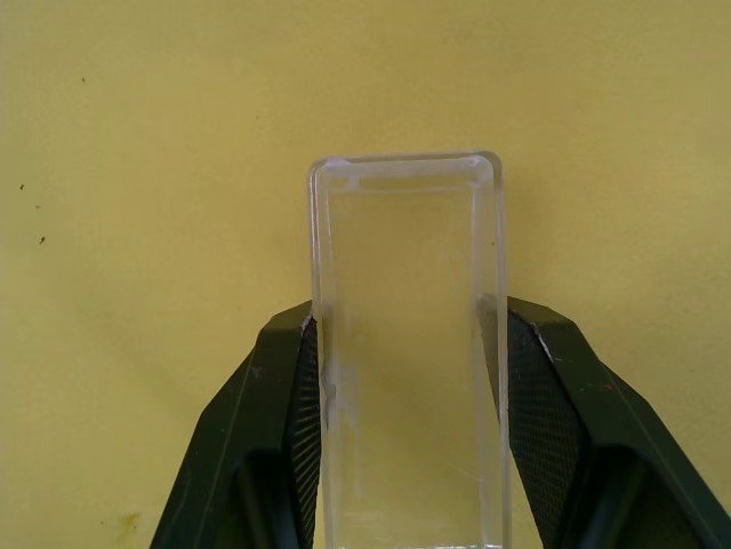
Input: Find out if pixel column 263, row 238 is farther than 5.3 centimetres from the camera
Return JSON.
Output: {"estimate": true}
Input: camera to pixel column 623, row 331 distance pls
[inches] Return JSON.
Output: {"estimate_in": 4.0}
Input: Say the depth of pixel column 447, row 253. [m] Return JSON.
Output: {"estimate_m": 0.098}
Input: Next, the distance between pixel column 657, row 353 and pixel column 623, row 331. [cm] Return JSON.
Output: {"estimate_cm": 1.0}
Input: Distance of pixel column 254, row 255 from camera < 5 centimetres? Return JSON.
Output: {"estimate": false}
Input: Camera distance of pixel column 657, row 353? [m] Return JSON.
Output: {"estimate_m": 0.102}
